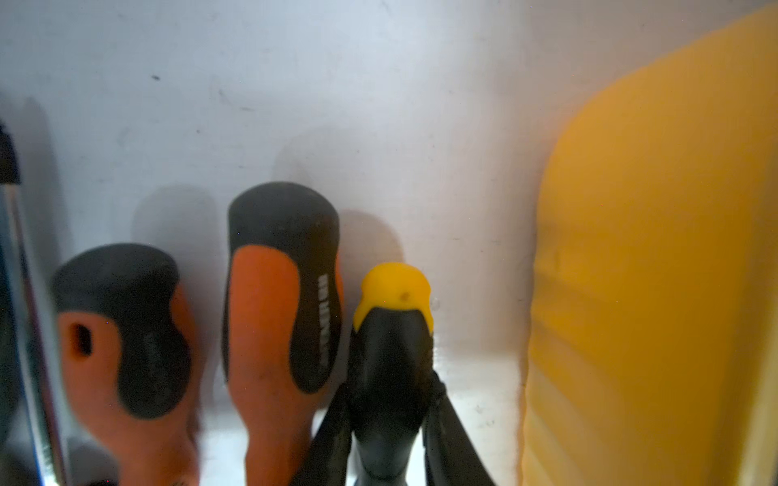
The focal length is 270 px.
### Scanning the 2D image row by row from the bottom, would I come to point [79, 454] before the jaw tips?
yes

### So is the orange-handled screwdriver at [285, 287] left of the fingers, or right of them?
left

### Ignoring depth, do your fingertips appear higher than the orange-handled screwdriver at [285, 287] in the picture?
no

